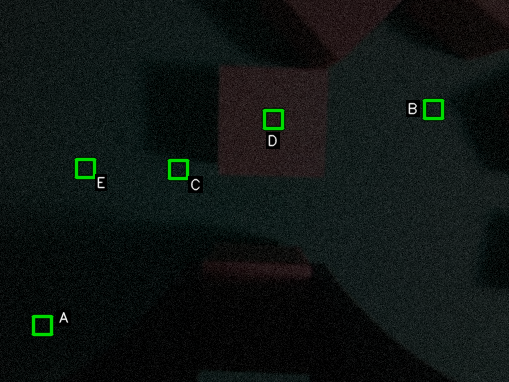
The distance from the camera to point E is 13.2 cm.
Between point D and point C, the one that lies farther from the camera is point C.
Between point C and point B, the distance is 9.3 cm.
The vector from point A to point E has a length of 5.7 cm.
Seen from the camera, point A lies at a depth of 13.7 cm.
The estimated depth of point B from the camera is 14.1 cm.
